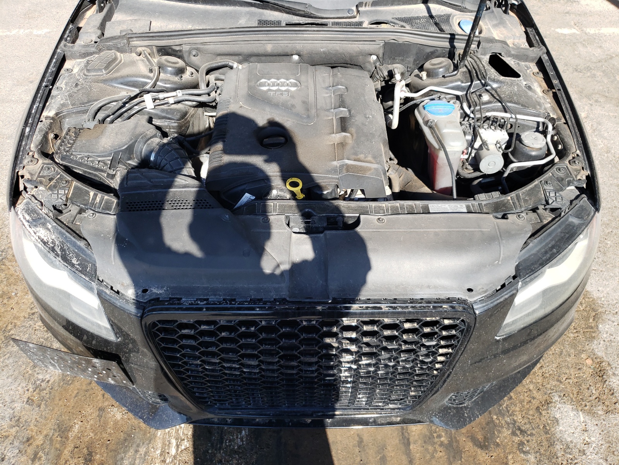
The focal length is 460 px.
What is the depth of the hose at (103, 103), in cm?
145.6
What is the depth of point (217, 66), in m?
1.574
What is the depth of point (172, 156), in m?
1.373
